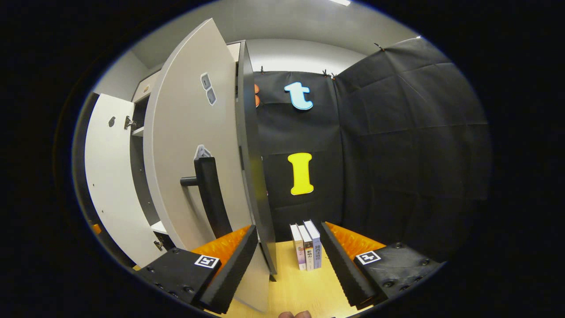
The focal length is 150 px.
- camera-nearest of pixel <357, 238> and pixel <351, 94>: pixel <357, 238>
- sensor-to-pixel <284, 54> distance: 110.3 centimetres
- pixel <282, 68> vs pixel <370, 165> closest: pixel <370, 165>
- pixel <374, 227> depth from viewpoint: 74.9 centimetres
- measured depth of pixel <272, 168>: 97.9 centimetres
